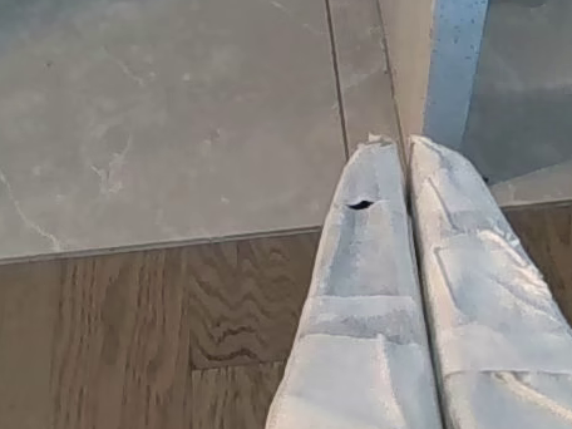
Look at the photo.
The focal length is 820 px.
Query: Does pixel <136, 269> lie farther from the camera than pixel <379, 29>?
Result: Nope
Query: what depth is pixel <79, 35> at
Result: 987 mm
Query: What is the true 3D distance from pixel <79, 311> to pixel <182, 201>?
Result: 152 mm
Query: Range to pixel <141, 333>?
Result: 792 mm
